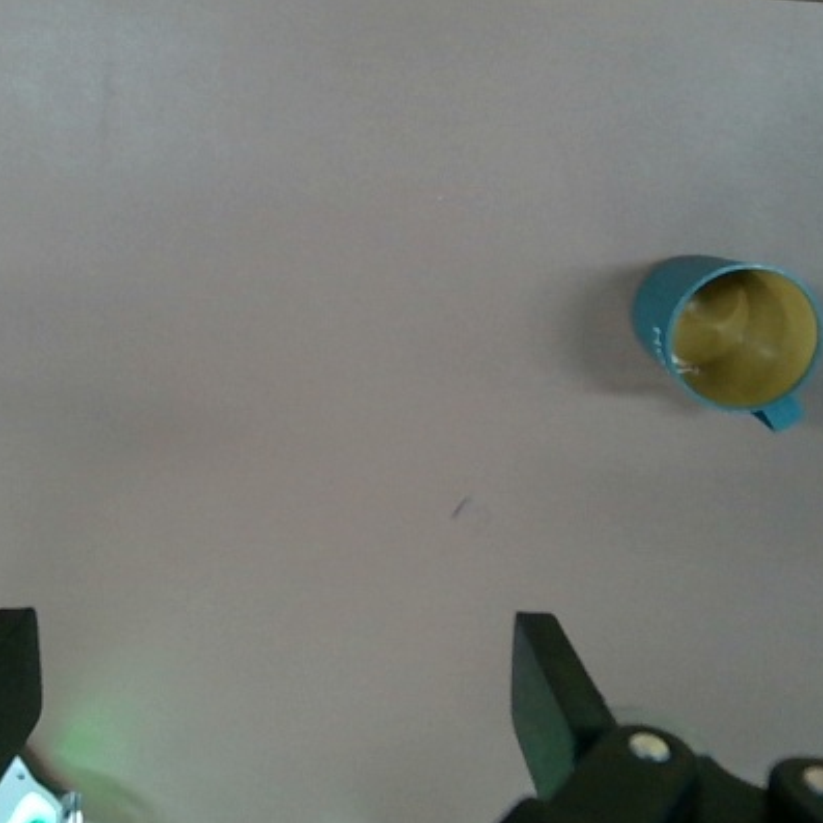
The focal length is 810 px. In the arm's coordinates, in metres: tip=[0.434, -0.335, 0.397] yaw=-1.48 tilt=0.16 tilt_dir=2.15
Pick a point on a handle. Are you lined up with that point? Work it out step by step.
Handle: pixel (782, 415)
Going straight down, the gripper lands at: (393, 348)
Offset right in the picture ≈ 0.228 m
Offset up in the picture ≈ -0.025 m
Picture right, in the arm's axes = (cos(yaw), sin(yaw)) = (cos(-1.48), sin(-1.48)) = (0.091, -0.996)
Picture up, in the arm's axes = (-sin(yaw), cos(yaw)) = (0.996, 0.091)
Move = offset right × picture right + offset up × picture up = 0.228 × (0.091, -0.996) + (-0.025) × (0.996, 0.091) = (-0.004, -0.229) m
New position = tip + move = (0.434, -0.335) + (-0.004, -0.229) = (0.430, -0.564) m
Distance to move = √((-0.004)² + (-0.229)²) = 0.229 m
Lined up (within 0.02 m)? 0.229 ≥ 0.02, so no
